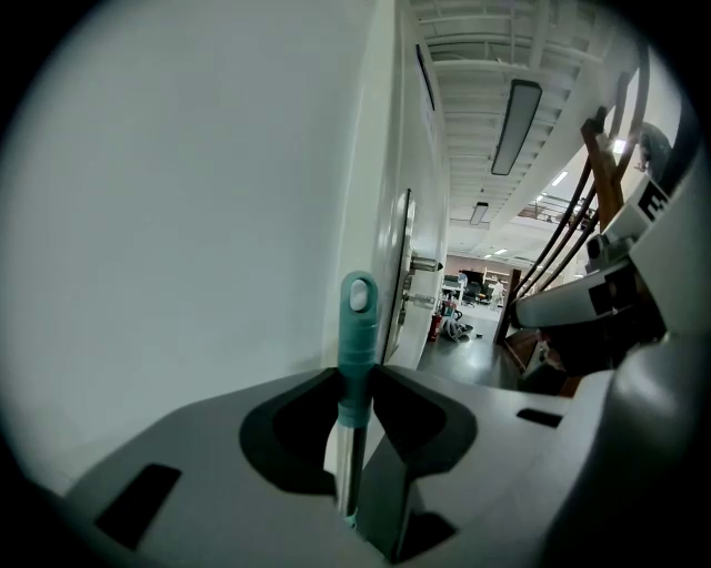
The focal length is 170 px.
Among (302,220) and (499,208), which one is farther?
(499,208)

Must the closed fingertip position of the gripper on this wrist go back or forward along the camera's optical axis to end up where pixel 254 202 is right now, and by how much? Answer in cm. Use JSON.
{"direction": "back", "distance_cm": 4.1}

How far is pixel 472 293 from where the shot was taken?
518.8cm

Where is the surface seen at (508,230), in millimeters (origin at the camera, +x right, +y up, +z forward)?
(4002, 1459, 3408)

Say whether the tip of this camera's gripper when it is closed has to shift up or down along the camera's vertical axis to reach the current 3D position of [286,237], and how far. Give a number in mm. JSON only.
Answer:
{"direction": "up", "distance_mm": 81}

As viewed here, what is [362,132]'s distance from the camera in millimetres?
114

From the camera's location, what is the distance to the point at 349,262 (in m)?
0.131

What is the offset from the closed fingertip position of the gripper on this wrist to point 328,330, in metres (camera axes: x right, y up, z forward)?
(-0.033, 0.014, 0.034)

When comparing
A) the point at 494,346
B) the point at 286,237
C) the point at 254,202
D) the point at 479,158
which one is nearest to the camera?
the point at 254,202

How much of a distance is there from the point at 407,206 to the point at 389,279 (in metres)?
0.134

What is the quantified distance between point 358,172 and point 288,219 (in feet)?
0.242

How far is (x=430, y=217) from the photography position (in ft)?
1.744

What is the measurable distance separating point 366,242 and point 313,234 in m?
0.041

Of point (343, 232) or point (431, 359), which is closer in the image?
point (343, 232)

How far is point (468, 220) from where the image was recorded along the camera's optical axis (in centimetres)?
376.7

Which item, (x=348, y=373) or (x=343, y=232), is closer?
(x=348, y=373)

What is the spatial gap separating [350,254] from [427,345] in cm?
252.2

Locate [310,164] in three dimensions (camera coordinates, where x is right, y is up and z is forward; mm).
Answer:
(-29, 76, 90)

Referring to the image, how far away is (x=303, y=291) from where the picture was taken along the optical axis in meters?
0.111

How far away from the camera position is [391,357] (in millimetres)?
369

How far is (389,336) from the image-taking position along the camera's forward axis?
305mm

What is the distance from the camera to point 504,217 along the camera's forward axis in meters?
2.932

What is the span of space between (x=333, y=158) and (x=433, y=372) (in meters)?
2.157

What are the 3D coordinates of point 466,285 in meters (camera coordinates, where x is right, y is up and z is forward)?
(3.942, -0.016, 5.414)

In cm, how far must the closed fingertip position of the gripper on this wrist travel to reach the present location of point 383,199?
12.5

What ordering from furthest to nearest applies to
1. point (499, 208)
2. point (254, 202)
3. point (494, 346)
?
point (499, 208)
point (494, 346)
point (254, 202)

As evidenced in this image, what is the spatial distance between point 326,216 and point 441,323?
118.99 inches
